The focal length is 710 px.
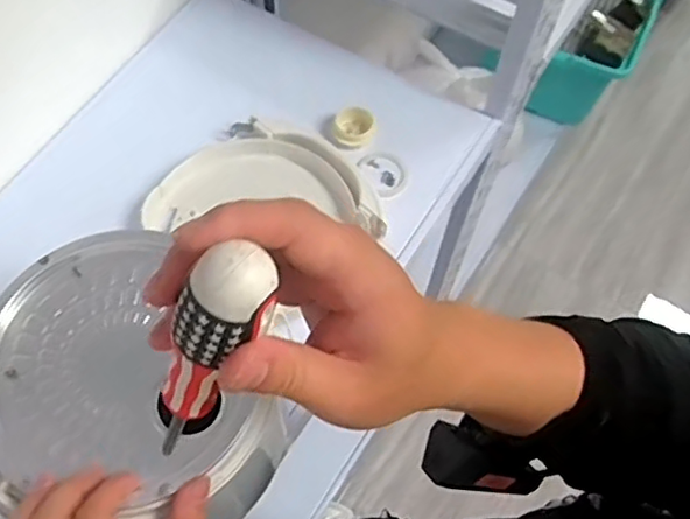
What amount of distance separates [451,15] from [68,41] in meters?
0.422

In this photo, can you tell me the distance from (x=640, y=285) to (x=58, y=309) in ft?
6.344

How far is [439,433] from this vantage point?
39.7cm

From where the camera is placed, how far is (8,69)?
2.488 feet

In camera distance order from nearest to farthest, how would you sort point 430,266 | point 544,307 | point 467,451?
point 467,451
point 430,266
point 544,307

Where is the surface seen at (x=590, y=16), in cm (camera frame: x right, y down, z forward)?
(54.9, -54.6, 166.3)

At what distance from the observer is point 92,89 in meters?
0.805

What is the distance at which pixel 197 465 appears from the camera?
44.4cm

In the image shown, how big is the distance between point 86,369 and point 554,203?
1742 millimetres

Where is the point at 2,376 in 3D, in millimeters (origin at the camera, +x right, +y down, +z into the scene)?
(-223, 76, 442)

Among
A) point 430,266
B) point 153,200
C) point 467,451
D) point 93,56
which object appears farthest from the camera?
point 430,266

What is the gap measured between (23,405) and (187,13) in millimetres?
566

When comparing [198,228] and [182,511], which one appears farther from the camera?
[182,511]

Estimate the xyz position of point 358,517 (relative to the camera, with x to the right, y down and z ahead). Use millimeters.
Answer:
(25, 525, 1425)

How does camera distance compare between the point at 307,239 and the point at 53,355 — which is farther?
the point at 53,355

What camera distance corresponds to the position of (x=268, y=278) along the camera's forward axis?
0.245 meters

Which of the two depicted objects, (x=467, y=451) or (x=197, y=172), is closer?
(x=467, y=451)

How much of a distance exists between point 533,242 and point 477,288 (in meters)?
0.200

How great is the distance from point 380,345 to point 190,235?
0.280 feet

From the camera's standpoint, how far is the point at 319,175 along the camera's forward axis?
725mm

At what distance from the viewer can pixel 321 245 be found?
0.255 metres

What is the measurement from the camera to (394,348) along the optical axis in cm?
27.5

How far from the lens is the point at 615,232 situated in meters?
2.057
